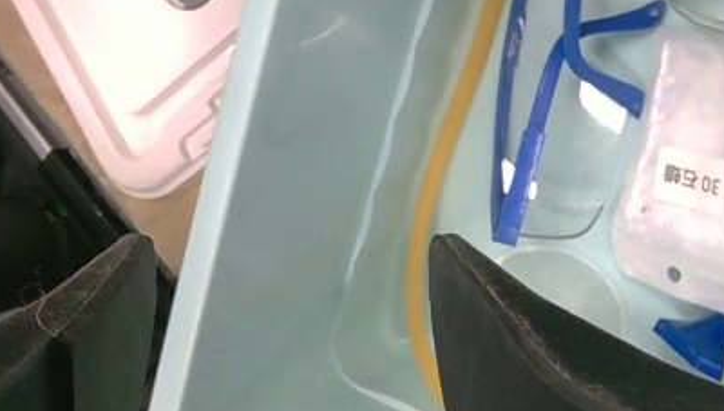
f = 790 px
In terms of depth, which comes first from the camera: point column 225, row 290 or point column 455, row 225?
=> I'd say point column 225, row 290.
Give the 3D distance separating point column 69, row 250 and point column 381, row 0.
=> The distance is about 24.2 cm.
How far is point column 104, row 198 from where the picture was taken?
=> Close to 42.4 cm.
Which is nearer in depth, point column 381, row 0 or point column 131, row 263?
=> It's point column 131, row 263.
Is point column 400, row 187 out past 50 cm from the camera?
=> No.
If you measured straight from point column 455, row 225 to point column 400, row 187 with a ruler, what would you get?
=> Estimated: 3.1 cm.
